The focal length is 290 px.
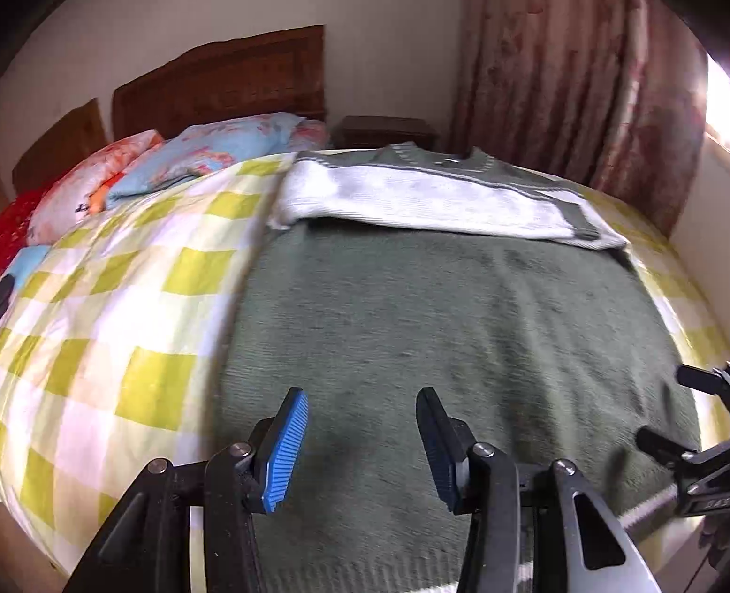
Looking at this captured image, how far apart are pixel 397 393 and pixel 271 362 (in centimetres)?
7.2

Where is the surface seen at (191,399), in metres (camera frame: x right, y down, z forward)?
(-0.108, 0.062, 0.147)

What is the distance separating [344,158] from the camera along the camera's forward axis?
0.349m

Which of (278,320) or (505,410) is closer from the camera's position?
(505,410)

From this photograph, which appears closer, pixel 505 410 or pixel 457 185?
pixel 505 410

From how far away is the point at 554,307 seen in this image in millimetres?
188

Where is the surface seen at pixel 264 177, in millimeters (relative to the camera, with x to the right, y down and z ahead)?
(-132, -159, 343)

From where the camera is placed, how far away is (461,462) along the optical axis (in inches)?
2.65

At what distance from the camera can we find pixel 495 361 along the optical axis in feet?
0.517

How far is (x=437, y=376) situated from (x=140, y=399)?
0.189m

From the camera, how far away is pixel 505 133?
0.876 meters

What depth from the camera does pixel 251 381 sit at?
144 millimetres

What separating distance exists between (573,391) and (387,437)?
122mm

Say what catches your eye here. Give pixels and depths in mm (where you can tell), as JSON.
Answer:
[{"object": "sweater", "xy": [439, 327], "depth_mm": 175}, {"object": "checked bed", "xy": [110, 317]}, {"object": "headboard", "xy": [237, 78]}]

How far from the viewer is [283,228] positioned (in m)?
0.232

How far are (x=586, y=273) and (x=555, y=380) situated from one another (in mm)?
145

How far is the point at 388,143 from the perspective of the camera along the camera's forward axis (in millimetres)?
1276

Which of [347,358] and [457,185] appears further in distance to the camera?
[457,185]
